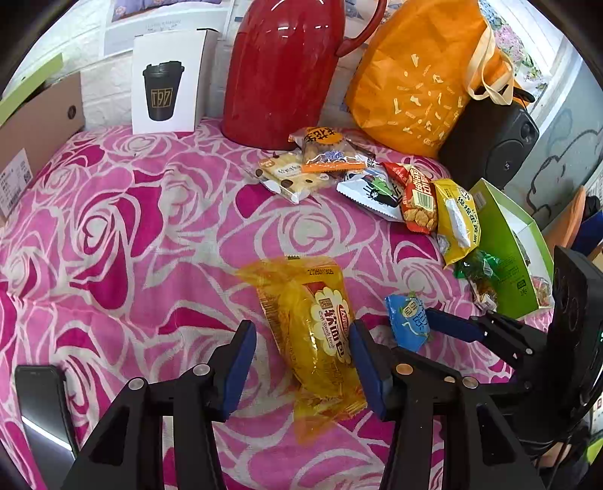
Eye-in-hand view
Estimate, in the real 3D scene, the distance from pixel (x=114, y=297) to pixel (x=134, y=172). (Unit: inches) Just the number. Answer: 5.1
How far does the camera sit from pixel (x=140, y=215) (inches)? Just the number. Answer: 6.1
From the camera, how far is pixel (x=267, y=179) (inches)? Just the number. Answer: 7.8
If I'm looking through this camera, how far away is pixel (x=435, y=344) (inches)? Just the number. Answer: 6.9
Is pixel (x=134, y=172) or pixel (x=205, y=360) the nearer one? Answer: pixel (x=205, y=360)
